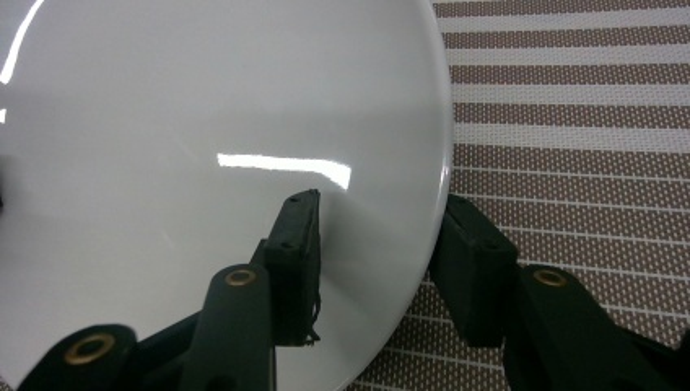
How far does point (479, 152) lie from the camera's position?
0.154 m

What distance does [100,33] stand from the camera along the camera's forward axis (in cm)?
13.4

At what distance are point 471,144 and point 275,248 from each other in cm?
11.6

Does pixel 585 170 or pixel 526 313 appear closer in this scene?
pixel 526 313

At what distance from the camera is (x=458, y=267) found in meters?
0.076

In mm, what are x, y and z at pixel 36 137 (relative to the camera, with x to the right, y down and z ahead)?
(-121, -23, 138)

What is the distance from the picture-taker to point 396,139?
0.295 feet

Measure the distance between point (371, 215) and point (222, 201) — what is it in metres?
0.052

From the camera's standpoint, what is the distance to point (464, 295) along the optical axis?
73 millimetres

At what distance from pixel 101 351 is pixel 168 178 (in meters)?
0.079

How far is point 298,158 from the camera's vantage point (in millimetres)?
104

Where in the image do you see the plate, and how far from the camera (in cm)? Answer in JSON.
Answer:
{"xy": [202, 98], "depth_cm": 12.1}

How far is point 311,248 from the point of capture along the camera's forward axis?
0.076 m

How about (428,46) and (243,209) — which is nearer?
(428,46)

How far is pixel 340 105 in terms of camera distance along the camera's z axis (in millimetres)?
98

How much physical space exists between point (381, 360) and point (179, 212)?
0.089 meters

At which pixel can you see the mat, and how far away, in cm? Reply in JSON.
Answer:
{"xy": [570, 123], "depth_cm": 15.2}

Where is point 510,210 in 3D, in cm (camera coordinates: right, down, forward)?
(6.7, 0.6, 14.2)
